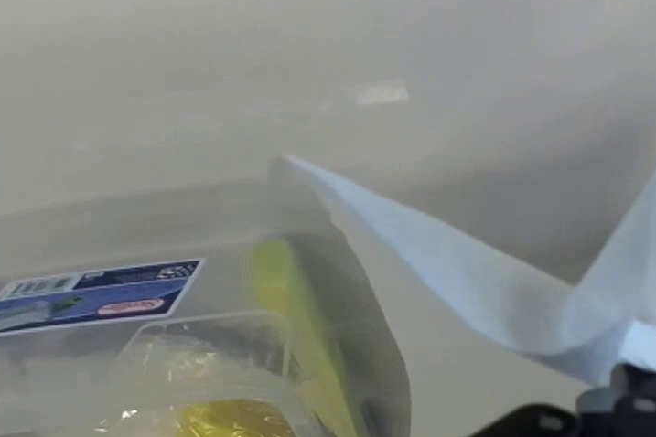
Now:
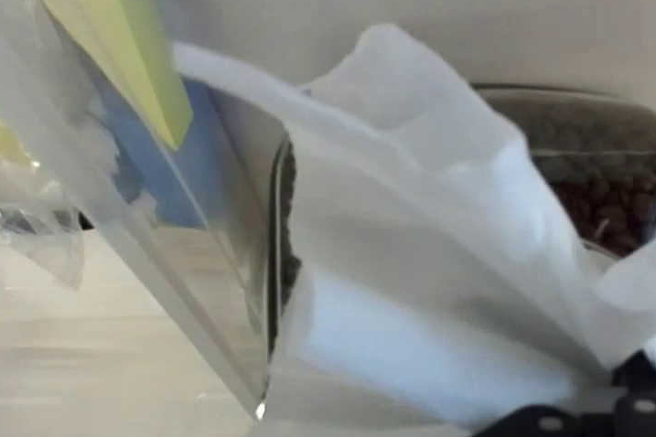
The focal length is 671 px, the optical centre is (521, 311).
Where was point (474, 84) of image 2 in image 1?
hidden
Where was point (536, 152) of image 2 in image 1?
out of view
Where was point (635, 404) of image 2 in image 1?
on the gripper
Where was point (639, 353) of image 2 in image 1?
moved
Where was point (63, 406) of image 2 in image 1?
out of view
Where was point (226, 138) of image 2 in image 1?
out of view
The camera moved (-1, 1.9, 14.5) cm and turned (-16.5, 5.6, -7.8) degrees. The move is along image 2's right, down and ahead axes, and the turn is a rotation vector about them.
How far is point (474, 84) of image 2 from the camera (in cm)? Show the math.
Match in image 1: hidden, so can't triangulate
Depth by eye ≈ 26.1 cm
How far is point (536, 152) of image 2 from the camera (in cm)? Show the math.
Match in image 1: out of view, so can't triangulate
Depth by eye ≈ 20.8 cm
